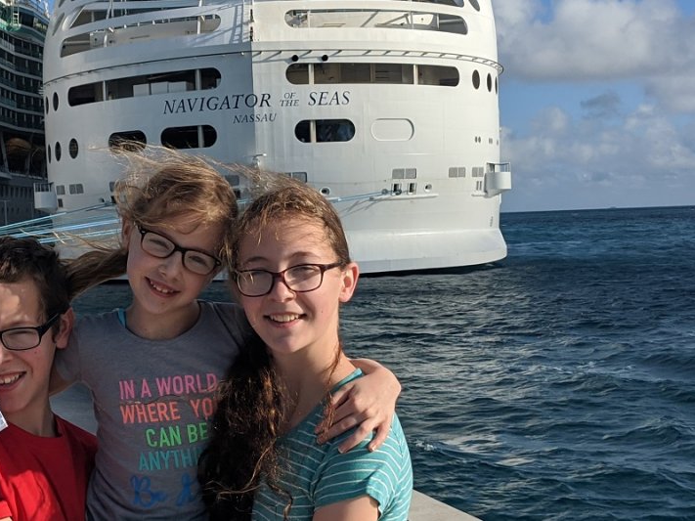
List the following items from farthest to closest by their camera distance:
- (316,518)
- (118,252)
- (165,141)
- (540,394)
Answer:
(165,141), (540,394), (118,252), (316,518)

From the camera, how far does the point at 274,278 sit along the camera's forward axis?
247 centimetres

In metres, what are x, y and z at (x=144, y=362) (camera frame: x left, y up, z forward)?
(0.47, -0.24, 2.71)

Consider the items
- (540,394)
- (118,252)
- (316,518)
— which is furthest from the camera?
(540,394)

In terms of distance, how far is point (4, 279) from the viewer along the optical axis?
2605 millimetres

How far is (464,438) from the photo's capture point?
11.3 meters

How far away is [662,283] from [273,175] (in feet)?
109

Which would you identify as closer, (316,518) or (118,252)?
(316,518)

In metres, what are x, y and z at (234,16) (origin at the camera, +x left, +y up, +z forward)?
(2.60, 5.61, 27.00)

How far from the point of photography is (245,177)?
2791mm

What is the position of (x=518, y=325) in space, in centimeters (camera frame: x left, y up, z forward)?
(-302, -117, 2153)

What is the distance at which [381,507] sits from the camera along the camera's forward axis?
2402 millimetres

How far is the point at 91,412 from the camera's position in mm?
7011

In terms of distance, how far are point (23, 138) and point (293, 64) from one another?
42370 mm

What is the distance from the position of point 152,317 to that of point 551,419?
33.1 ft

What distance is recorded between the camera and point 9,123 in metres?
61.7

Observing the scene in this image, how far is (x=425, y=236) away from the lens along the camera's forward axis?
2806 centimetres

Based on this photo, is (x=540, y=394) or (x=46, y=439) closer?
(x=46, y=439)

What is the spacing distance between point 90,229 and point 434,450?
1847 cm

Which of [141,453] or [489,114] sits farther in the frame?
[489,114]

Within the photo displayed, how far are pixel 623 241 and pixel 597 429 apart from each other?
6470 centimetres

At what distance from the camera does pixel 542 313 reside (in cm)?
2435

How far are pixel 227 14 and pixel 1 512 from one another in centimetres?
2545
